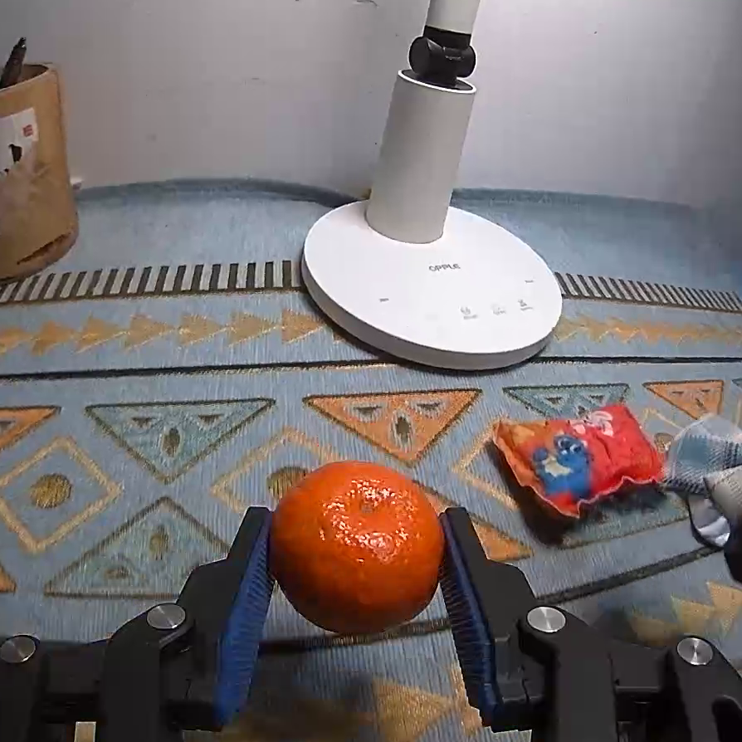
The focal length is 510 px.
Getting the orange @ [356, 534] to the red snack packet means moving it which way on screen, right or left? Right
Is the orange @ [356, 534] broader than 6 cm? No
If the robot picked up the orange @ [356, 534] and carried it to the red snack packet, would that object end up farther from the camera or closer to it than where it started? Farther
